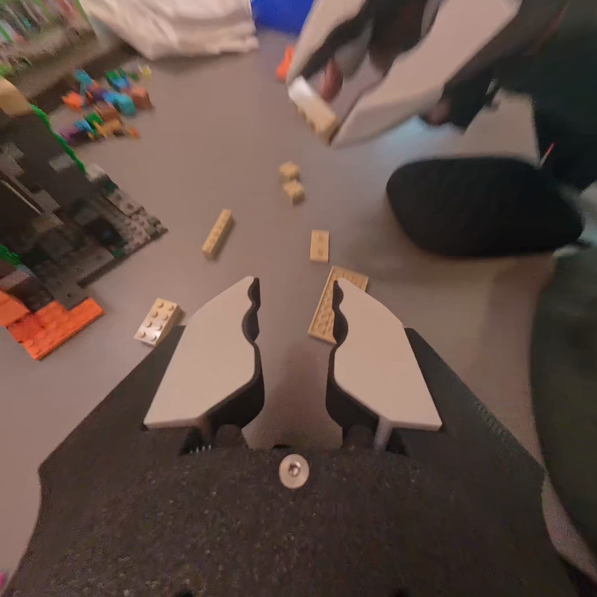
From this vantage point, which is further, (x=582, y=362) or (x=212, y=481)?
(x=582, y=362)

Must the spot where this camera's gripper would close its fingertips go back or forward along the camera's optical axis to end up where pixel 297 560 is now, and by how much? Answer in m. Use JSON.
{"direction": "back", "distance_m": 0.105}

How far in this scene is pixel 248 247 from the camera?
22.5cm

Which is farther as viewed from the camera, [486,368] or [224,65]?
[224,65]

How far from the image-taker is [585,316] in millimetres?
178

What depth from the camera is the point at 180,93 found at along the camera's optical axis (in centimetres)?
33.0

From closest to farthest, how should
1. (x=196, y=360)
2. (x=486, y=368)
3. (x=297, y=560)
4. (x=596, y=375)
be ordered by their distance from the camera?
(x=297, y=560) → (x=196, y=360) → (x=596, y=375) → (x=486, y=368)

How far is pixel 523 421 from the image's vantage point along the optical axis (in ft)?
0.56

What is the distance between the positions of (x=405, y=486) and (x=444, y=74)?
6.46 inches

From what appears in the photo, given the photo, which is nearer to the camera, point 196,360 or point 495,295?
point 196,360

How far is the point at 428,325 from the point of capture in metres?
0.20

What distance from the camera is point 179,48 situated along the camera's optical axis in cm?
35.0

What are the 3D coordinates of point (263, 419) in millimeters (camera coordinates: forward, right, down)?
(163, -23, 79)

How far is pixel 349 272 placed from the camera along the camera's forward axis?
0.713ft

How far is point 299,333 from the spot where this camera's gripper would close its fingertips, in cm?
6.0

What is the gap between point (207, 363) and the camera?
0.08 metres

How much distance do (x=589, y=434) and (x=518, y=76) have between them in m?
0.26

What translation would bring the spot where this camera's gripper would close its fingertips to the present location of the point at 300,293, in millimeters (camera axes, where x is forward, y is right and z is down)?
(63, 3, 6)

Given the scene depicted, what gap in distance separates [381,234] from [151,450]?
0.24 m

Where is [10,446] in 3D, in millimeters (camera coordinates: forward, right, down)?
(148, -170, 87)

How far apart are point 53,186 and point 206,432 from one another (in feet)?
0.87

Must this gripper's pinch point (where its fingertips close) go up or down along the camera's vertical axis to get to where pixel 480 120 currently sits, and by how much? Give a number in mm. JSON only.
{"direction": "up", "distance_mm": 239}

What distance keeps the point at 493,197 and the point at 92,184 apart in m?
0.38

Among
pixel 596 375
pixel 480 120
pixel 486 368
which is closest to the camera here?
pixel 596 375

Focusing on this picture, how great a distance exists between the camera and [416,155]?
0.990ft

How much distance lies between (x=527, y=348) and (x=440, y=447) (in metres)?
0.20

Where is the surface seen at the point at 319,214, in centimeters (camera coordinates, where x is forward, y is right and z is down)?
(24.8, 2.0, -8.3)
